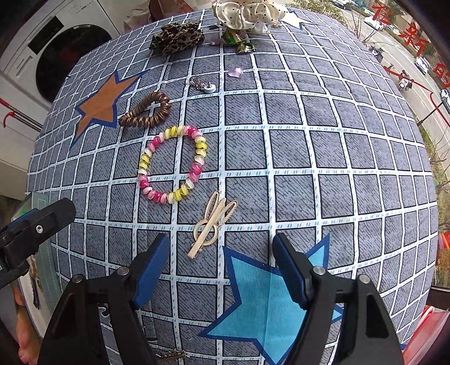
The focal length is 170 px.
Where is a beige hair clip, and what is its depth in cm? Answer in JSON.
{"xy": [213, 219], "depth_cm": 13.2}
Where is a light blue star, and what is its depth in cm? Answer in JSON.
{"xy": [263, 316], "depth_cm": 11.1}
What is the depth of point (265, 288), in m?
0.117
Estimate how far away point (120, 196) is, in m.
0.151
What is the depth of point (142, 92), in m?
0.180
